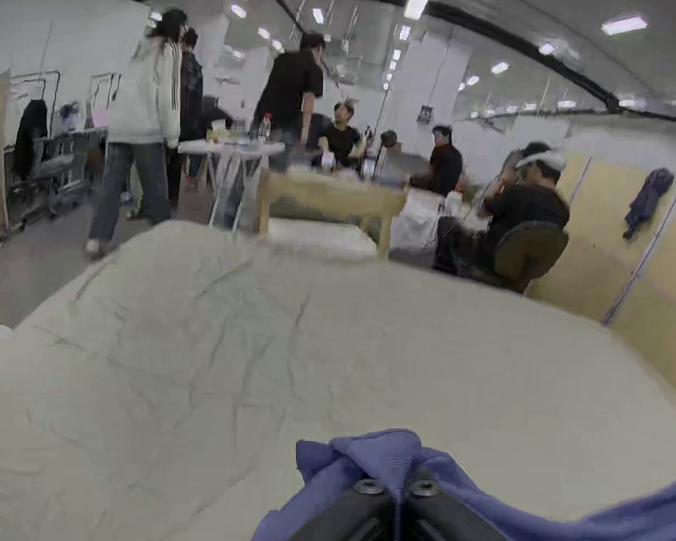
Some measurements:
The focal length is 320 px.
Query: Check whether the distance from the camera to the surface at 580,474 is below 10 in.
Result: no
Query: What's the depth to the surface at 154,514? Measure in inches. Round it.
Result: 11 in
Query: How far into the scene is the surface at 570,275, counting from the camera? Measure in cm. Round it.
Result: 193 cm
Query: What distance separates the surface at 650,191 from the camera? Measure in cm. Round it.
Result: 124 cm
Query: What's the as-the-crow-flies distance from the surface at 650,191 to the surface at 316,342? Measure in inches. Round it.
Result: 82 in
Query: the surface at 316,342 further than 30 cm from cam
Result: yes
